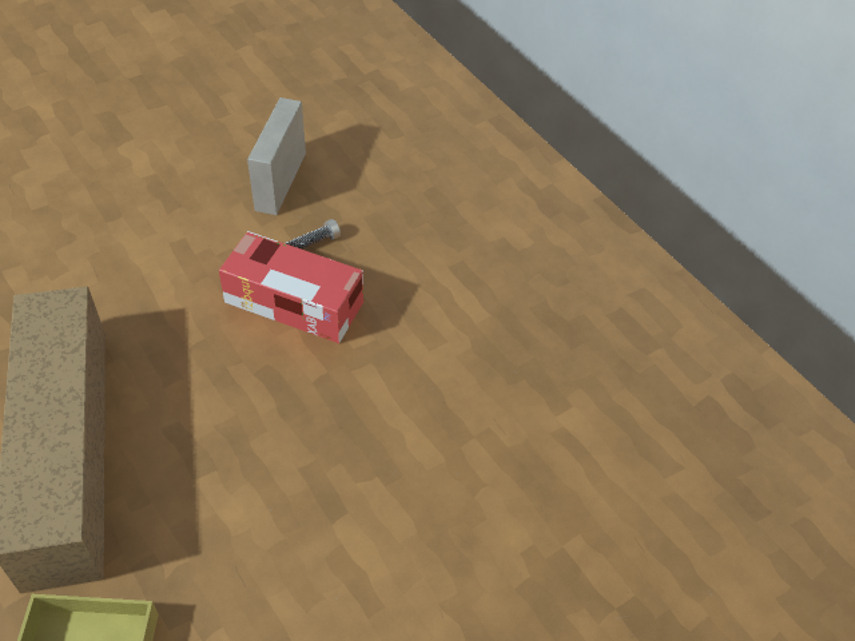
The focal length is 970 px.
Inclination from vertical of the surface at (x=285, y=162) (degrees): 0
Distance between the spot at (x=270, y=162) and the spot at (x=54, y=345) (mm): 257
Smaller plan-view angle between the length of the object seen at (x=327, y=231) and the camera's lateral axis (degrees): 33
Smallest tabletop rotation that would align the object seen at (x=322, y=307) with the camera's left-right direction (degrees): 22
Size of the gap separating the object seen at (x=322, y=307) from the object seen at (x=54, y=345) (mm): 105
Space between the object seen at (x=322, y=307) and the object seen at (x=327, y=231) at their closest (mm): 7
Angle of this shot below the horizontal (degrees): 52
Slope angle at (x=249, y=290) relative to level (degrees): 90
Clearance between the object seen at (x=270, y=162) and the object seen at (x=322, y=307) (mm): 65
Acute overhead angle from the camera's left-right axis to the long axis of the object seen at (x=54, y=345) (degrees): 79
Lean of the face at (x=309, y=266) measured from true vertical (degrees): 90
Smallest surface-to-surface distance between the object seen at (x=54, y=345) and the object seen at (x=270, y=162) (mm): 190
